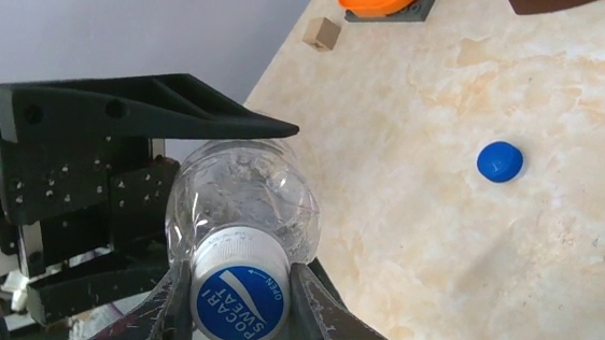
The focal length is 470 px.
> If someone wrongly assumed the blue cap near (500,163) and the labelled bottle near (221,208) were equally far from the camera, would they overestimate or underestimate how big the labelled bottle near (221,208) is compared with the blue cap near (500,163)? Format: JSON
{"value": "overestimate"}
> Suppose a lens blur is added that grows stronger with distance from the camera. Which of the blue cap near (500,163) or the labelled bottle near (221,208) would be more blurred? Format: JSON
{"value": "the blue cap"}
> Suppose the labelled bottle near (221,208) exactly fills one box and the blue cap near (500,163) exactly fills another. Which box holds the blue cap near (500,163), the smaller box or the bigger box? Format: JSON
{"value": "the smaller box"}
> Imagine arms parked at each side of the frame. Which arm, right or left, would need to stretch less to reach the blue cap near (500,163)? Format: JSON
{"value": "right"}
